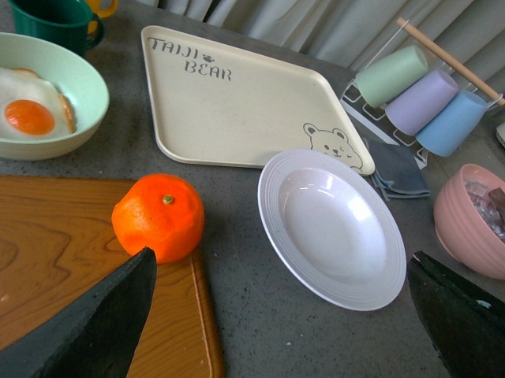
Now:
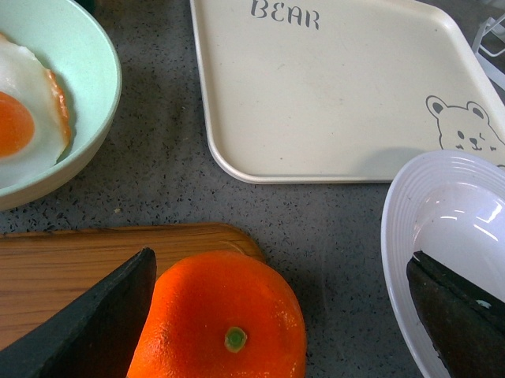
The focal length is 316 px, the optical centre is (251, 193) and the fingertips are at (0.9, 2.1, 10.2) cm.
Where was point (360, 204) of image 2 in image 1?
[253, 181]
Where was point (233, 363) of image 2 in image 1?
[166, 208]
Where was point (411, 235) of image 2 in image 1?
[281, 195]
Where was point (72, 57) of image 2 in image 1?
[76, 88]
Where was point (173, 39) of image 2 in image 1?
[134, 83]
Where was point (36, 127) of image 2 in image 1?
[56, 122]
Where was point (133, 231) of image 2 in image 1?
[111, 180]
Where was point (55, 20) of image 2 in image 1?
[68, 68]
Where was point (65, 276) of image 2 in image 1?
[74, 196]
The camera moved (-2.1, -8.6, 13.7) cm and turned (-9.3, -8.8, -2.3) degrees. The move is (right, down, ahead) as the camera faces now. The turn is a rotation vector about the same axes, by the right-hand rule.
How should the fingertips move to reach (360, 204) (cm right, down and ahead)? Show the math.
Match in image 1: (253, 181)
Lens distortion: small
Corrected for the turn = (253, 181) rotated by (9.3, 8.8, 2.3) degrees = (304, 129)
Parallax in y = 129 - 204 = -75 px
Pixels from centre = 129 - 193 = -64 px
Depth = (focal length × move down - pixels from centre × move ahead) / parallax = (316 × (-8.6) - (-64) × 13.7) / (-75) = (-2717.6 - (-876.8)) / (-75) = -1840.8 / (-75) = 24.5 cm
Right of the camera = (x - centre x) × depth / focal length = (360 - 251) × 24.5 / 316 = 8.5 cm
Down from the camera = (y - centre y) × depth / focal length = (204 - 193) × 24.5 / 316 = 0.9 cm
From the fingertips = (right, down, depth) - fingertips = (8.5, 0.9, 24.5) - (0.9, 2.1, 10.2) = (7.6, -1.2, 14.3) cm
Would closing now pinch that exact spot? no
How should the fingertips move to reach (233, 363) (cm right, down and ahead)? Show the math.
Match in image 1: (166, 208)
Lens distortion: small
Corrected for the turn = (166, 208) rotated by (9.3, 8.8, 2.3) degrees = (217, 154)
Parallax in y = 154 - 363 = -209 px
Pixels from centre = 154 - 193 = -39 px
Depth = (focal length × move down - pixels from centre × move ahead) / parallax = (316 × (-8.6) - (-39) × 13.7) / (-209) = (-2717.6 - (-534.3)) / (-209) = -2183.3 / (-209) = 10.4 cm
Right of the camera = (x - centre x) × depth / focal length = (233 - 251) × 10.4 / 316 = -0.6 cm
Down from the camera = (y - centre y) × depth / focal length = (363 - 193) × 10.4 / 316 = 5.6 cm
From the fingertips = (right, down, depth) - fingertips = (-0.6, 5.6, 10.4) - (0.9, 2.1, 10.2) = (-1.5, 3.5, 0.2) cm
Would closing now pinch that exact spot? no
